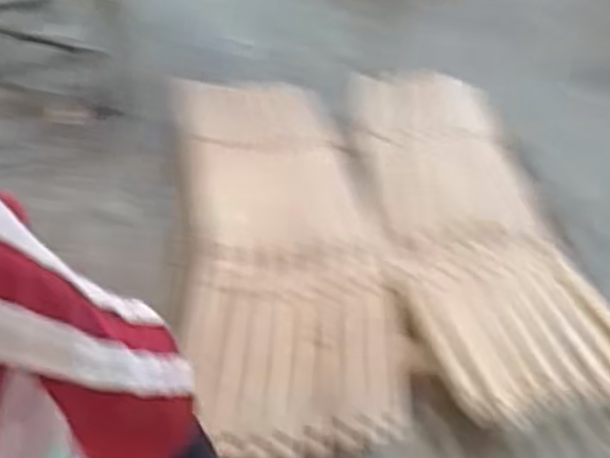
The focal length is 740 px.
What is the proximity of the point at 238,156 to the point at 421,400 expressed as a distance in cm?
78.8

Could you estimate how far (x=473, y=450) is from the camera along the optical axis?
4.586 feet

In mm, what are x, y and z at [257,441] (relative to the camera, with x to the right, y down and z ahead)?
(-82, 373, 1304)

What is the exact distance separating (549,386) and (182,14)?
5.866 feet

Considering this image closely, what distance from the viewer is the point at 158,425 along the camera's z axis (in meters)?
0.226

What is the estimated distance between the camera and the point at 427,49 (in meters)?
2.646

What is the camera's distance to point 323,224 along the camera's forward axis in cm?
185.3

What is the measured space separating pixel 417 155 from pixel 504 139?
0.839 ft

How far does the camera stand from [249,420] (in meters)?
1.346

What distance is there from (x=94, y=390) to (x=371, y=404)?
1.248 m

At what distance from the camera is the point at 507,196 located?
1.755 meters

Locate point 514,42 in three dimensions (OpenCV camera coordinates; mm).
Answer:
(734, -654, 2551)

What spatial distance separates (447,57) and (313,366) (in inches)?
62.29

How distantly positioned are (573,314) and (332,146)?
72.4cm

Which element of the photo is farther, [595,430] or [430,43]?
[430,43]

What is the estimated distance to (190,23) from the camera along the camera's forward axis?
250.8 centimetres

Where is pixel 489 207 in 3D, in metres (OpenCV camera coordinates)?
(0.436, -0.052, 1.718)

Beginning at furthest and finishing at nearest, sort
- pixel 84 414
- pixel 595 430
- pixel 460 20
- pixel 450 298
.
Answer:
1. pixel 460 20
2. pixel 450 298
3. pixel 595 430
4. pixel 84 414

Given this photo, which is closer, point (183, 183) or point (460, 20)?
point (183, 183)

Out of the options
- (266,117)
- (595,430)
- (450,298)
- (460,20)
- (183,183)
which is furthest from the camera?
(460,20)

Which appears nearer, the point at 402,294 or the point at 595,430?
the point at 595,430

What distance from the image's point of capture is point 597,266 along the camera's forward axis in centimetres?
173.5

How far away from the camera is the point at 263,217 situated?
1.875 m
